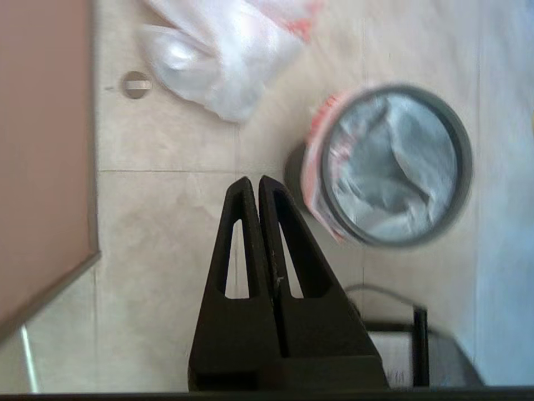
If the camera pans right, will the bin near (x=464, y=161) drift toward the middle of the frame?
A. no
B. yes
B
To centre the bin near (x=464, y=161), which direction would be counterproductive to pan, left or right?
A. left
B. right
A
